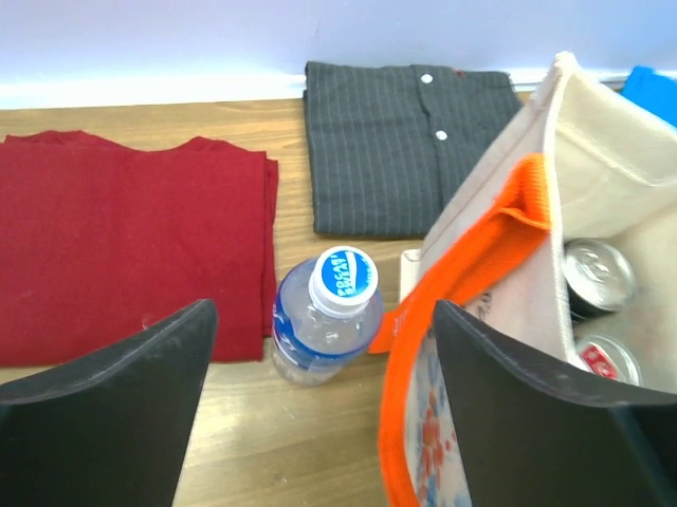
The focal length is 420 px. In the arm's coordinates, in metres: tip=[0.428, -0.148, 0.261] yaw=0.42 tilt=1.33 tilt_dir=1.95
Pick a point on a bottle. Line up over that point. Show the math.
Bottle: pixel (328, 311)
Spot straight below the gripper: (300, 368)
Error right in the image ≈ 0.008 m
Error up in the image ≈ 0.016 m
Image right, in the arm's axes = (cos(yaw), sin(yaw)) = (cos(0.42), sin(0.42)) = (0.913, 0.408)
Image up, in the arm's axes = (-sin(yaw), cos(yaw)) = (-0.408, 0.913)
Move = error right × image right + error up × image up = 0.008 × (0.913, 0.408) + 0.016 × (-0.408, 0.913) = (0.001, 0.018) m
Target = tip + move = (0.428, -0.148) + (0.001, 0.018) = (0.429, -0.130) m
Distance to move = √(0.001² + 0.018²) = 0.018 m
Already lined up (within 0.02 m)? 0.018 < 0.02, so yes
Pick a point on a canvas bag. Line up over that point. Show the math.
Canvas bag: pixel (609, 153)
Spot straight below the gripper: (300, 368)
Error right in the image ≈ 0.146 m
Error up in the image ≈ 0.092 m
Image right, in the arm's axes = (cos(yaw), sin(yaw)) = (cos(0.42), sin(0.42)) = (0.913, 0.408)
Image up, in the arm's axes = (-sin(yaw), cos(yaw)) = (-0.408, 0.913)
Move = error right × image right + error up × image up = 0.146 × (0.913, 0.408) + 0.092 × (-0.408, 0.913) = (0.096, 0.144) m
Target = tip + move = (0.428, -0.148) + (0.096, 0.144) = (0.524, -0.004) m
Distance to move = √(0.096² + 0.144²) = 0.173 m
Already lined up (within 0.02 m)? 0.173 ≥ 0.02, so no
